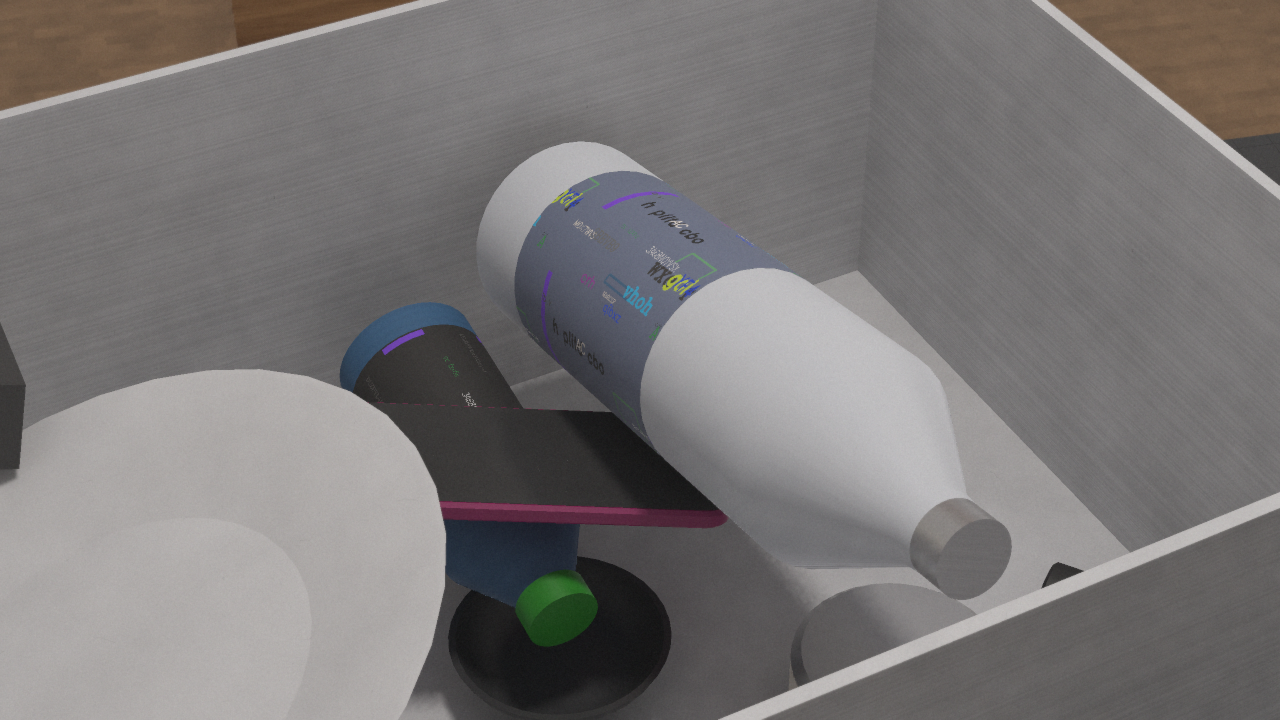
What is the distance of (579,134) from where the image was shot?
1009 mm

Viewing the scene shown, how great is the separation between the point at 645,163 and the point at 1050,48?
0.20m

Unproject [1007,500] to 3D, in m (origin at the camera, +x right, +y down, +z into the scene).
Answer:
(0.165, 0.063, 1.019)

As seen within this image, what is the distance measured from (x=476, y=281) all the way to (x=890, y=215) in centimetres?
20.9

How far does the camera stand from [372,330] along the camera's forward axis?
38.09 inches

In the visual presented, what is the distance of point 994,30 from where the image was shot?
96.4 centimetres

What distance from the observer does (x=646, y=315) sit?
85.9 centimetres

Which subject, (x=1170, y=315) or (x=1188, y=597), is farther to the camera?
(x=1170, y=315)

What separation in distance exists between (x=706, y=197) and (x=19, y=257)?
1.062 ft

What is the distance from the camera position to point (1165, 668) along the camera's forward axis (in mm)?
728

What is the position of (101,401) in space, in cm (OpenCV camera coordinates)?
(-19.2, 1.5, 81.2)

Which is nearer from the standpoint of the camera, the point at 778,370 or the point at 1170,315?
the point at 778,370

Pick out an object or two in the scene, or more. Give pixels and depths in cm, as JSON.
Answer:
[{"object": "bowl", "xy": [571, 666], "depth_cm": 93.9}, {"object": "bottle", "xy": [737, 371], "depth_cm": 80.7}]

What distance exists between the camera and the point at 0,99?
9.146 ft

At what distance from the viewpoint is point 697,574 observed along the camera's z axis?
98.4 cm

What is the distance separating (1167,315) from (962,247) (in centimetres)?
15.0

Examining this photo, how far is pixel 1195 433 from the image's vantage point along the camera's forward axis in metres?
0.92
